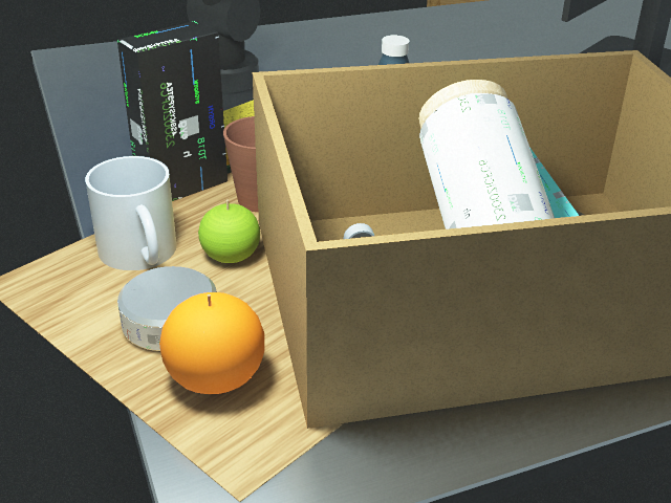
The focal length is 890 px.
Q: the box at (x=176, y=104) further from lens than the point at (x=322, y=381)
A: yes
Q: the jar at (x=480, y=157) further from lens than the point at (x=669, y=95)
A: no
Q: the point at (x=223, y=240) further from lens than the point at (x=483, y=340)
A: yes
